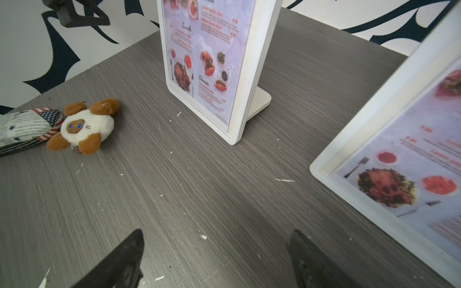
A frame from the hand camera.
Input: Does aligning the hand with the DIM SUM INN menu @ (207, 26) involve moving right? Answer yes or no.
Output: No.
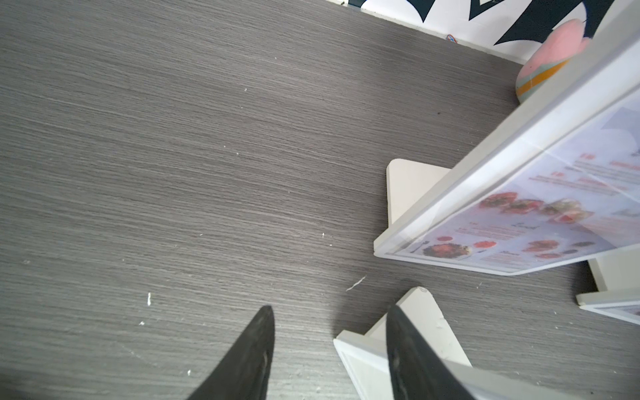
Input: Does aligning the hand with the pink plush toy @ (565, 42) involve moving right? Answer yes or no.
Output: Yes.
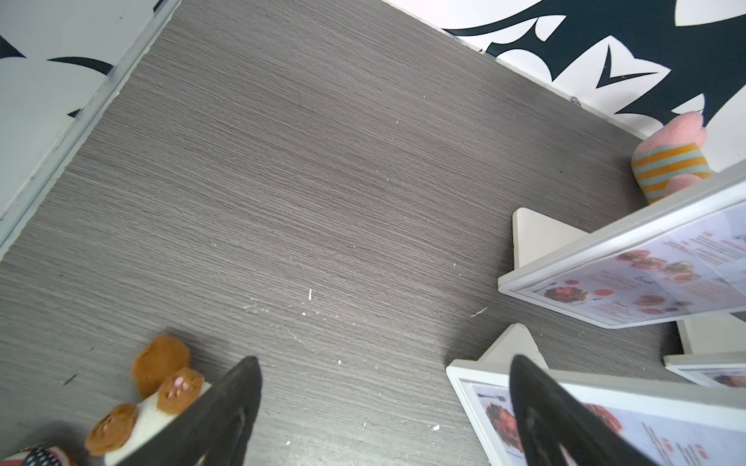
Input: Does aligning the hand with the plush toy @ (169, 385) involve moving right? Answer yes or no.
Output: No.
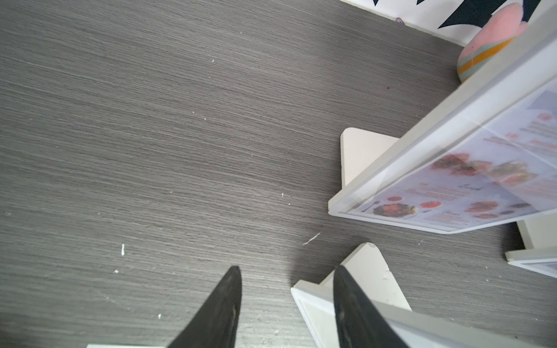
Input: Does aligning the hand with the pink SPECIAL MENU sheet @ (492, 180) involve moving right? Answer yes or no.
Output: Yes.
